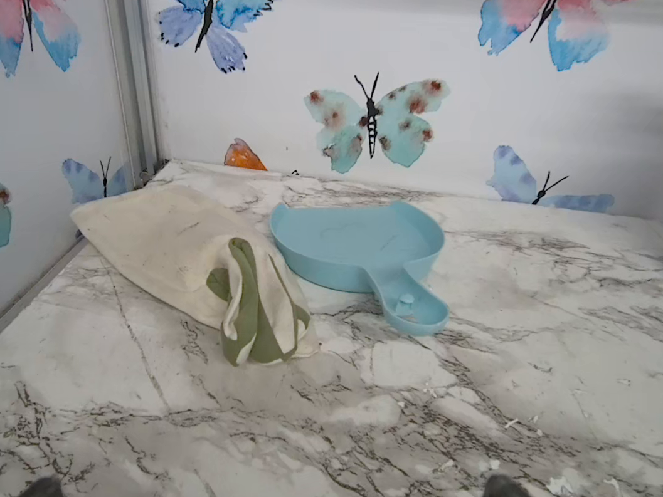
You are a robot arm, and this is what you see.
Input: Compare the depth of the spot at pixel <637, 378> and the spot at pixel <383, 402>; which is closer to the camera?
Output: Should be the spot at pixel <383, 402>.
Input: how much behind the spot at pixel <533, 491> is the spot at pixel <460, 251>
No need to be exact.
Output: The gap is 161 millimeters.
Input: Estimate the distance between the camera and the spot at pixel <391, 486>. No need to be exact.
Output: Approximately 213 millimeters.
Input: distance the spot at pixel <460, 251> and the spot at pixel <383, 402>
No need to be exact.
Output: Looks like 175 millimeters.
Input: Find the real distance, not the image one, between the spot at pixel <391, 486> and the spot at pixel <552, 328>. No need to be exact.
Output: roughly 171 millimeters
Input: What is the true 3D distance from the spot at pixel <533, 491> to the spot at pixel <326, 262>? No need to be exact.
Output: I'd say 165 millimeters.
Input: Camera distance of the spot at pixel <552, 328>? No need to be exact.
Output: I'd estimate 320 millimeters.
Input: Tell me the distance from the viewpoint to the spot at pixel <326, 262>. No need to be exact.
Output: Around 304 millimeters.
